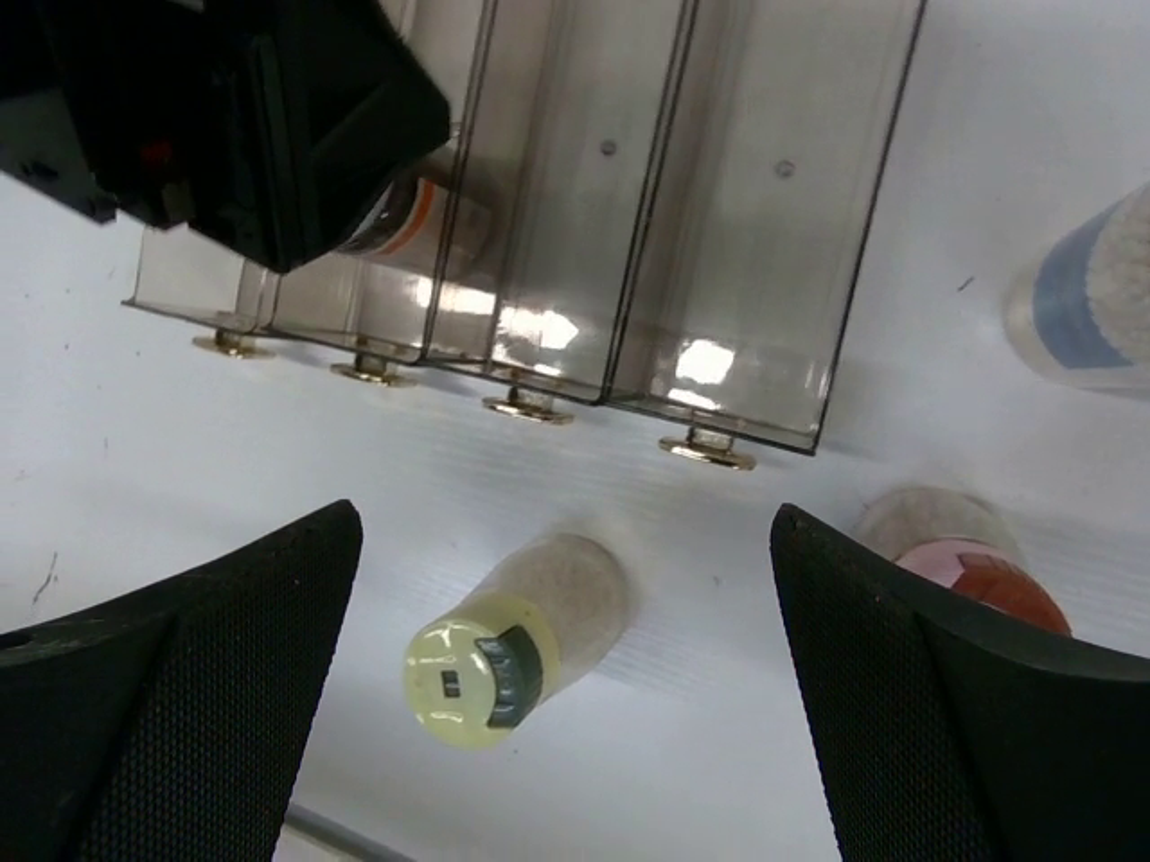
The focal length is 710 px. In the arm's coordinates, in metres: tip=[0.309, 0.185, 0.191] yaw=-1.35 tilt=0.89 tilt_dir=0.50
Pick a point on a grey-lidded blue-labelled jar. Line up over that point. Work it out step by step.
Grey-lidded blue-labelled jar: pixel (1075, 306)
Spot straight below the gripper: (710, 460)
Error right in the picture ~ 0.120 m
Error up in the picture ~ 0.053 m
Picture right, in the arm's axes = (cos(yaw), sin(yaw)) = (cos(-1.35), sin(-1.35)) = (0.219, -0.976)
Picture up, in the arm's axes = (-sin(yaw), cos(yaw)) = (0.976, 0.219)
Move = error right * picture right + error up * picture up = 0.120 * (0.219, -0.976) + 0.053 * (0.976, 0.219) = (0.078, -0.106) m
New position = tip + move = (0.309, 0.185) + (0.078, -0.106) = (0.387, 0.079) m
Distance to move = sqrt(0.078**2 + (-0.106)**2) = 0.132 m
Lined up already (within 0.02 m)? 0.132 >= 0.02, so no
